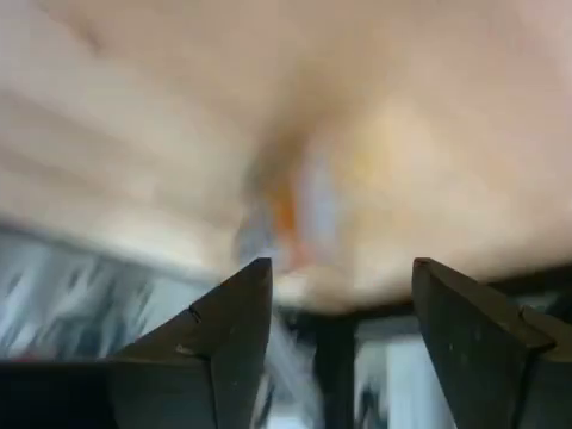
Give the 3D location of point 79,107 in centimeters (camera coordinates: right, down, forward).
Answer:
(-7.7, -4.0, 15.0)

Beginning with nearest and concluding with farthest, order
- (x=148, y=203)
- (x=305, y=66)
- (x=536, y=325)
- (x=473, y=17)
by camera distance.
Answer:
(x=536, y=325) → (x=473, y=17) → (x=305, y=66) → (x=148, y=203)

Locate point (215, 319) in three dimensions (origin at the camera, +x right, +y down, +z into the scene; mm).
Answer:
(-13, 19, 72)

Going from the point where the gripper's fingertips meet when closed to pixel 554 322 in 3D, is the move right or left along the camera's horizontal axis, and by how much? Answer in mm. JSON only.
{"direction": "right", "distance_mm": 31}

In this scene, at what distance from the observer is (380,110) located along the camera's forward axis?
0.134m

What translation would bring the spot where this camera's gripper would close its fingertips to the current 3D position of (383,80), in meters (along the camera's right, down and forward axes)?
(0.013, -0.061, 0.014)

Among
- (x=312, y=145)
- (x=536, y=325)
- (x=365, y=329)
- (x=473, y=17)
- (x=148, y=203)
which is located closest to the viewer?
(x=536, y=325)

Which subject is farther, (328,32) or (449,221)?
(449,221)

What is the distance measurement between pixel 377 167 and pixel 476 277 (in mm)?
153

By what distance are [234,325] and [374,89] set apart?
0.091 meters

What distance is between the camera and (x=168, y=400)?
4.7 cm

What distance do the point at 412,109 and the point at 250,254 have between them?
0.537 ft

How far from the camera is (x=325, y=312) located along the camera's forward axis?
37.7 cm

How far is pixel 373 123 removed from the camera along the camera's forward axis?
0.140m

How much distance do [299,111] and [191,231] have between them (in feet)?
0.422

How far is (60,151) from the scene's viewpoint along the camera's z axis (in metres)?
0.178

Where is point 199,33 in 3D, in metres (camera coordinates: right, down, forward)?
(-0.025, -0.053, 0.115)

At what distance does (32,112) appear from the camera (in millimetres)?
156

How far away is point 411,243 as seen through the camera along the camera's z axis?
0.226 m

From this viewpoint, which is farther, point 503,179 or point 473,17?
point 503,179

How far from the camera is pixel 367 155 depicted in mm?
157

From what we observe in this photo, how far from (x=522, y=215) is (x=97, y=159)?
205 millimetres

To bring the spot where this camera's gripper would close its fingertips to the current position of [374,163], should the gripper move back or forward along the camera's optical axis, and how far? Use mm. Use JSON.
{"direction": "forward", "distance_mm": 53}

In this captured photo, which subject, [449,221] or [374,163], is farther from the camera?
[449,221]

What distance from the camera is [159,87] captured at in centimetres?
13.7

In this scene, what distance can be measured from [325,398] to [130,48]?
1.088ft

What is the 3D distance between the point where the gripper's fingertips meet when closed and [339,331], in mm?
285
